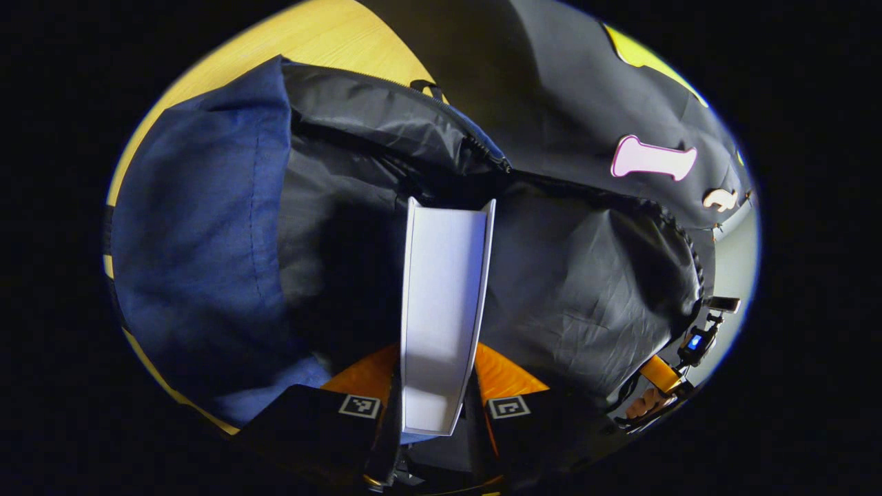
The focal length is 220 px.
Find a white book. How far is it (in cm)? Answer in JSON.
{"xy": [448, 233], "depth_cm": 9.5}
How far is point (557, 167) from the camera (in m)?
0.425
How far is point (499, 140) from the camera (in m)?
0.411
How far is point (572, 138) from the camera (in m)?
0.341
